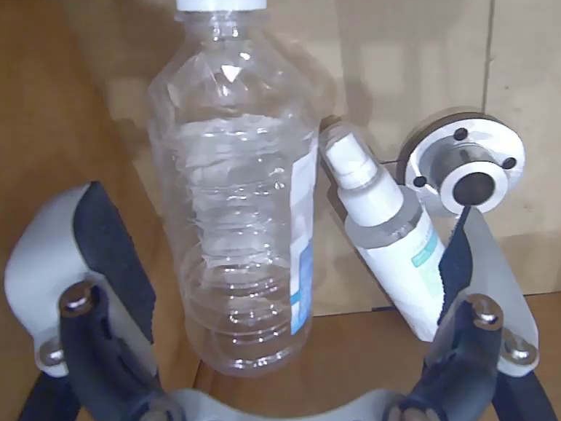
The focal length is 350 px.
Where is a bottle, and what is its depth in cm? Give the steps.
Position in the image: (387, 225)
Edge pixels: (356, 249), (422, 205)
Apparent span = sqrt((422 - 356)**2 + (249 - 205)**2) = 79 px
Real span ~ 3.9 cm
Depth = focal length * real span / apparent span = 350 * 3.9 / 79 = 17.3 cm
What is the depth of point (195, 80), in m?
0.133
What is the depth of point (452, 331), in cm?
8.1
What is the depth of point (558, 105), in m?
0.163
